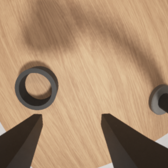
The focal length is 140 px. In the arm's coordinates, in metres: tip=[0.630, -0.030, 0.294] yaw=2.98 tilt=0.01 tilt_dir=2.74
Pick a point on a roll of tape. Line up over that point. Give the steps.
Roll of tape: at (29, 98)
Where the gripper would land: (71, 77)
Error right in the picture ~ -0.103 m
Error up in the picture ~ -0.048 m
Picture right, in the arm's axes = (cos(yaw), sin(yaw)) = (cos(2.98), sin(2.98)) = (-0.987, 0.161)
Picture up, in the arm's axes = (-sin(yaw), cos(yaw)) = (-0.161, -0.987)
Move = error right * picture right + error up * picture up = -0.103 * (-0.987, 0.161) + (-0.048) * (-0.161, -0.987) = (0.109, 0.031) m
Goal = tip + move = (0.630, -0.030) + (0.109, 0.031) = (0.739, 0.001) m
Distance to move = sqrt(0.109**2 + 0.031**2) = 0.113 m
Already lined up (within 0.02 m)? 0.113 >= 0.02, so no
